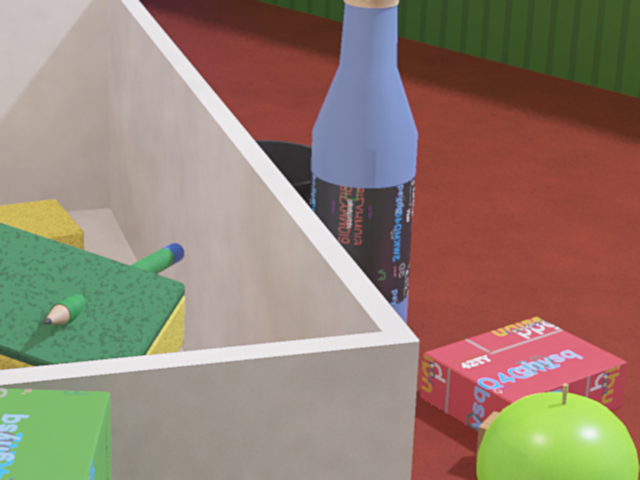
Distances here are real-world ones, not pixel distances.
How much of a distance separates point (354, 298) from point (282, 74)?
0.91 m

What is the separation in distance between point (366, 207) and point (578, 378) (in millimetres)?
151

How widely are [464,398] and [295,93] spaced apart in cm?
62.8

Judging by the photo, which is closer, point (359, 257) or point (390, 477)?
point (390, 477)

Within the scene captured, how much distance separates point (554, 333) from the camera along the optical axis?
93.7cm

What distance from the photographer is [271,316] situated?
754mm

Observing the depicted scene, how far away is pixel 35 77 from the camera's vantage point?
1121 millimetres

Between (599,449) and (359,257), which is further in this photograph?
(359,257)

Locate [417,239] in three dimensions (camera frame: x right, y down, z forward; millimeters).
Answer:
(69, 0, 1145)

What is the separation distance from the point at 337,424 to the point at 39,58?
59.1 cm

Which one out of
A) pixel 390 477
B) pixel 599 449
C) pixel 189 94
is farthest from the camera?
pixel 189 94

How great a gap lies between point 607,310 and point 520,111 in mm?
428

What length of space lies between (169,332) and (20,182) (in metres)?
0.48

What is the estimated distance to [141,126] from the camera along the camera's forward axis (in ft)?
3.38

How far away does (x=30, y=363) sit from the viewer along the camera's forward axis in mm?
665

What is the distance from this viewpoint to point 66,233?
1045mm

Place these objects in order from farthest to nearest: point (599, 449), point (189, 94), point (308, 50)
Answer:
point (308, 50), point (189, 94), point (599, 449)

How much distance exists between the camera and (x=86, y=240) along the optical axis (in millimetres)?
1114

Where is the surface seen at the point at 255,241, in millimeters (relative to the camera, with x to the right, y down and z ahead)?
(-31, 1, 771)

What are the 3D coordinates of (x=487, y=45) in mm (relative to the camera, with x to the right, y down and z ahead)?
(165, -192, 1592)

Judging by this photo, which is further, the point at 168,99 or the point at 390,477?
the point at 168,99

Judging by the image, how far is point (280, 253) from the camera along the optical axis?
2.393 feet

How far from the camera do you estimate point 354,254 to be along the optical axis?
91.9 cm
